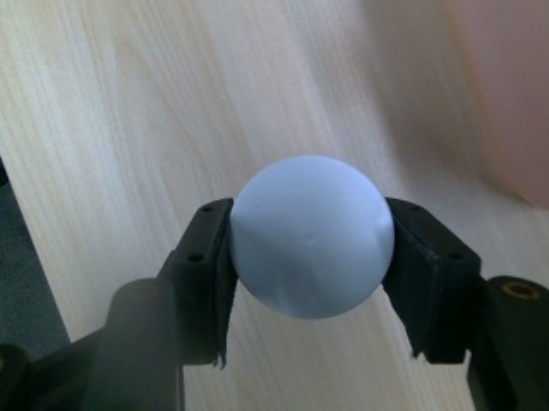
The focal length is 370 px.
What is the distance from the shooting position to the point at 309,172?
0.081 metres

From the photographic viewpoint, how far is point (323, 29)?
14.8cm

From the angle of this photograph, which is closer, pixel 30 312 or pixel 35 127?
pixel 35 127

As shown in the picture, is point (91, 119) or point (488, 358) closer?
point (488, 358)

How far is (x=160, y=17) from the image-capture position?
0.154 metres

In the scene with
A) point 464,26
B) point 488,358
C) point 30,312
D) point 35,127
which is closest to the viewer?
point 488,358

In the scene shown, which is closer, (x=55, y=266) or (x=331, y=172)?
(x=331, y=172)

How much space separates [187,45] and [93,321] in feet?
0.421

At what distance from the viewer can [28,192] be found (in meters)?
0.165

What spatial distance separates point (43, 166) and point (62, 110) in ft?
0.087

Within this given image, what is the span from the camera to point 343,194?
0.079m

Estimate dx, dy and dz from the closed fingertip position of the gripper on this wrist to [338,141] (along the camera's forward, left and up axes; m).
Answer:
(0.039, -0.017, 0.033)

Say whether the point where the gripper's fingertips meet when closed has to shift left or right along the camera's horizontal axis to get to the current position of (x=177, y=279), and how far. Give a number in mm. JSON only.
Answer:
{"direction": "left", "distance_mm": 27}

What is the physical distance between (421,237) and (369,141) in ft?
0.263

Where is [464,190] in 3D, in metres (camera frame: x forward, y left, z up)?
(0.148, -0.076, 0.006)

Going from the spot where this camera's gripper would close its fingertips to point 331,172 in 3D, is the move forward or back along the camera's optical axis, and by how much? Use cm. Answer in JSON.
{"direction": "back", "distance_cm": 3.2}

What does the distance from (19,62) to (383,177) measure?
16.3cm

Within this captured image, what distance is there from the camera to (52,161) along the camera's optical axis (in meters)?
0.164

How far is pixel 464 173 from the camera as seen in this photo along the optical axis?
14.7 centimetres

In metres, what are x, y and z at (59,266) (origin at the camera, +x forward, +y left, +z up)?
(0.167, 0.097, -0.027)

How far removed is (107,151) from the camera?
0.530ft

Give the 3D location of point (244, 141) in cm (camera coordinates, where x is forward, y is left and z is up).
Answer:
(15.5, 1.2, 2.7)

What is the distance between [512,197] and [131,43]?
16.8 centimetres

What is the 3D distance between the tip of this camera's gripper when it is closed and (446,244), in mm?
46

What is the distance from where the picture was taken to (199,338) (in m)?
0.073

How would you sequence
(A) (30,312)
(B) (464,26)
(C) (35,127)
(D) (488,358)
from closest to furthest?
(D) (488,358)
(B) (464,26)
(C) (35,127)
(A) (30,312)
